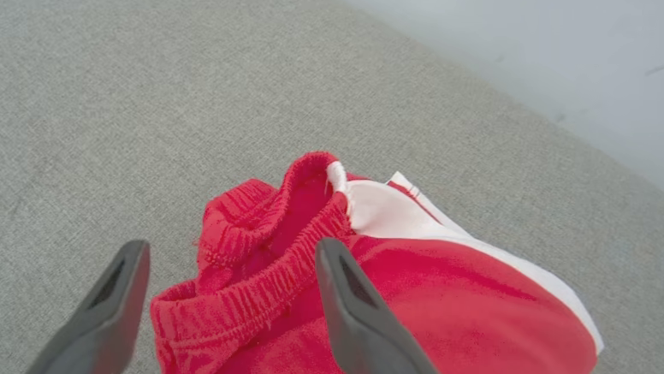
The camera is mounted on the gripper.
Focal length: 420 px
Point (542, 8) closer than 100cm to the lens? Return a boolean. true
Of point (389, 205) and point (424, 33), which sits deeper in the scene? point (424, 33)
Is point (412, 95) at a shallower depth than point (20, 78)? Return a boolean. false
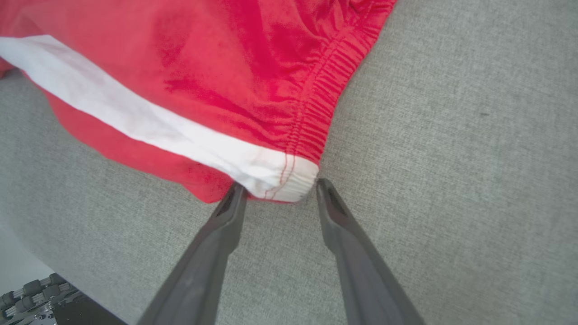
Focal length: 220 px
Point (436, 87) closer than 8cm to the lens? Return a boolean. false
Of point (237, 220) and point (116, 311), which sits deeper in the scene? point (116, 311)
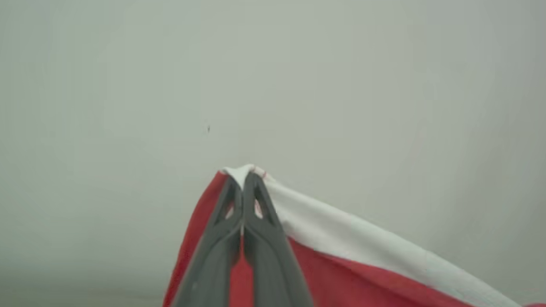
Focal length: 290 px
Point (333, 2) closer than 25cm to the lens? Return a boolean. false
